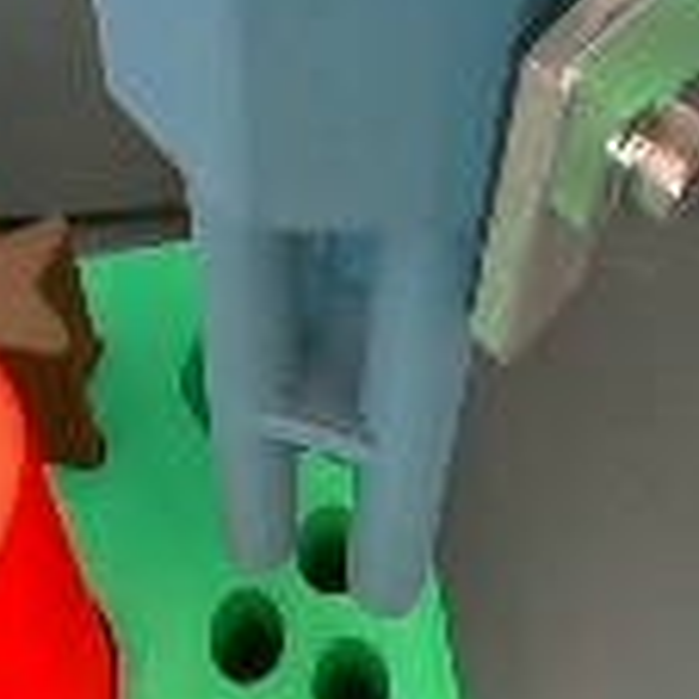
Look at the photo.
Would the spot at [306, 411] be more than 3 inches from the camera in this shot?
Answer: yes
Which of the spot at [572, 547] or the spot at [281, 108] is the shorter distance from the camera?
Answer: the spot at [281, 108]
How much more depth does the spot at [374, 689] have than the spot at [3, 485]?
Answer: approx. 4.5 inches
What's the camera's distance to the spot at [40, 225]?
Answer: approx. 10.8 inches
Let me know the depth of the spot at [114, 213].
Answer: approx. 15.7 inches
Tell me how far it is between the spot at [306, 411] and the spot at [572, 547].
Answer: approx. 6.8 inches
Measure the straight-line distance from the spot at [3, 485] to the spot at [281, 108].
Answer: approx. 3.3 inches
